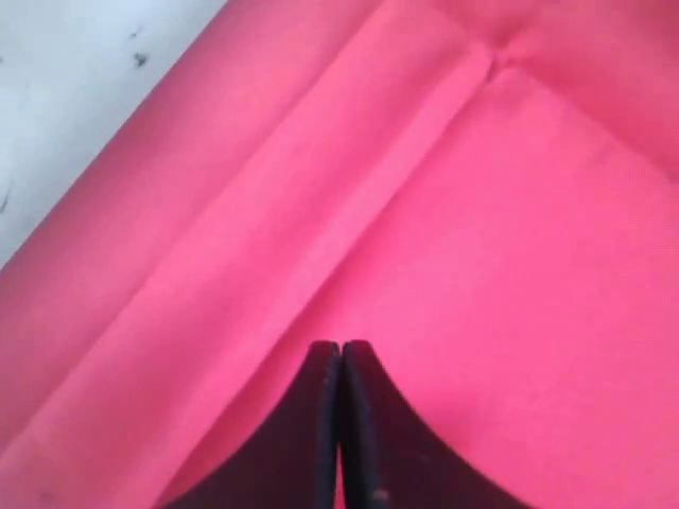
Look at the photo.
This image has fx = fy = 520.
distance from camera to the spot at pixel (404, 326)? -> 0.204 metres
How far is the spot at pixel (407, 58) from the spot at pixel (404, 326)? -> 0.107 metres
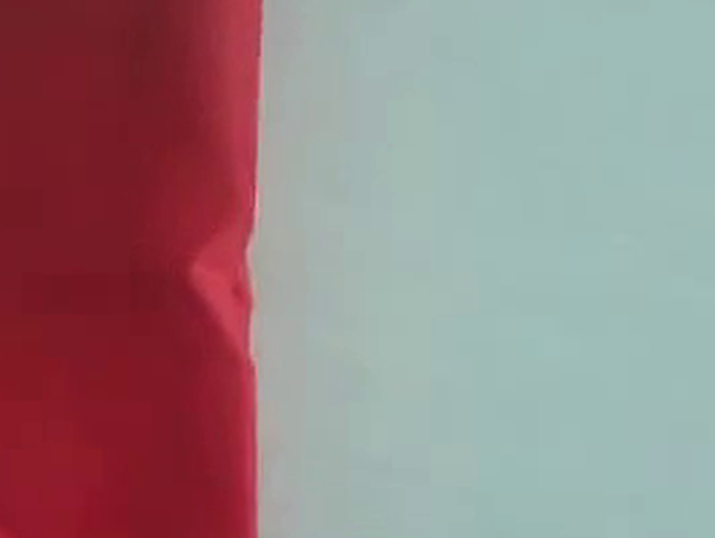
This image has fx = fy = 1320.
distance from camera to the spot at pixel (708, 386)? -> 0.262 metres
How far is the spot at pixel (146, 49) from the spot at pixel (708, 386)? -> 0.127 metres
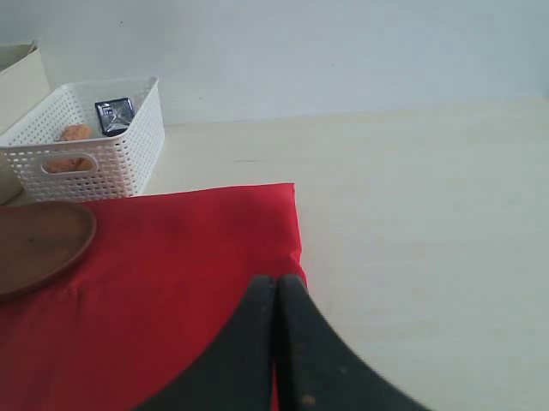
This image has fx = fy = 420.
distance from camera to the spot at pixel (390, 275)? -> 0.374 metres
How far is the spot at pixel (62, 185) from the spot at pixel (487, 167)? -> 0.500 metres
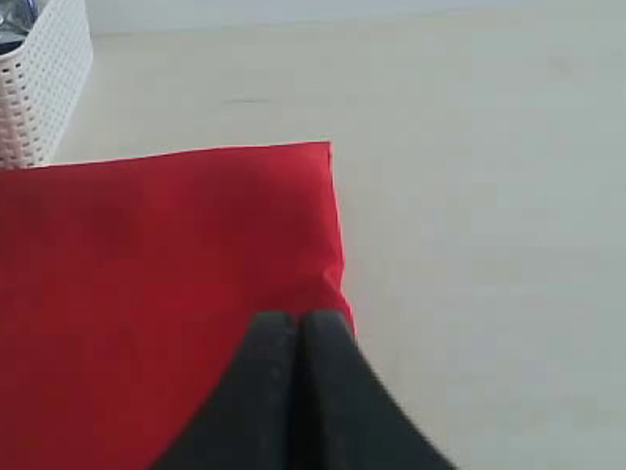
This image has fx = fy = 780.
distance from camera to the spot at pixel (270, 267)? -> 0.398 metres
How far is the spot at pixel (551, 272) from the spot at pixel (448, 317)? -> 0.063 metres
